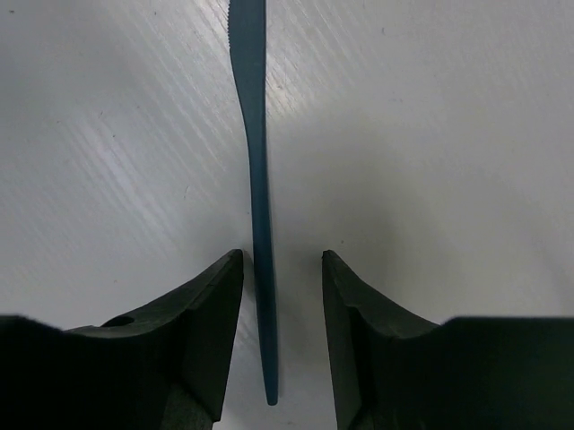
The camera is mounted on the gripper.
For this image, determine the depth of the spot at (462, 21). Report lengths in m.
~0.132 m
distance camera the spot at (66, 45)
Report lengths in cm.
~13.2 cm
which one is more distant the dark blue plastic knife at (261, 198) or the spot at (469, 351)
the dark blue plastic knife at (261, 198)
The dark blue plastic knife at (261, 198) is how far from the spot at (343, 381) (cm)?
~8.1 cm
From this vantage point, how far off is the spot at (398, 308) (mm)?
~85 mm
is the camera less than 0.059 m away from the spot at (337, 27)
no
